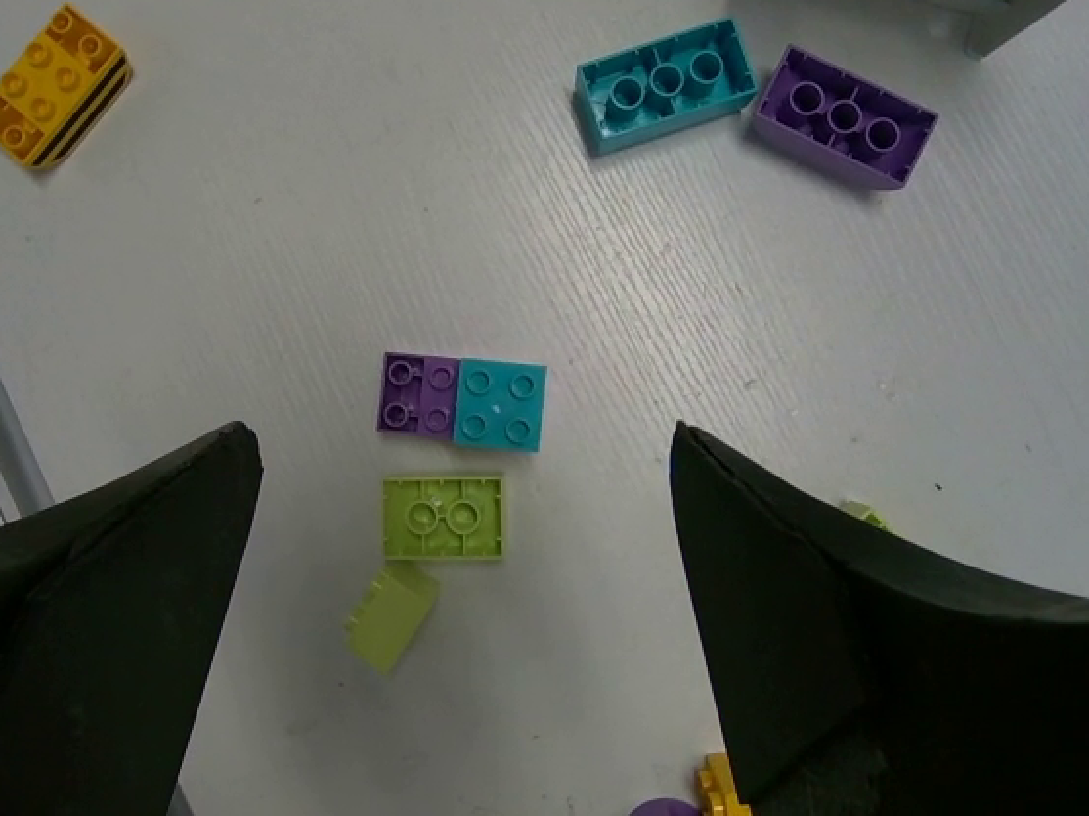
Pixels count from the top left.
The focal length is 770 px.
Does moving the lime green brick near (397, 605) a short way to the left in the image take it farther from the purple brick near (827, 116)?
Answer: yes
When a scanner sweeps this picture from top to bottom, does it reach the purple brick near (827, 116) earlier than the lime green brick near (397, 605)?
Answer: yes
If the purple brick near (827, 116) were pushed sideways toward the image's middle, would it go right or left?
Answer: left
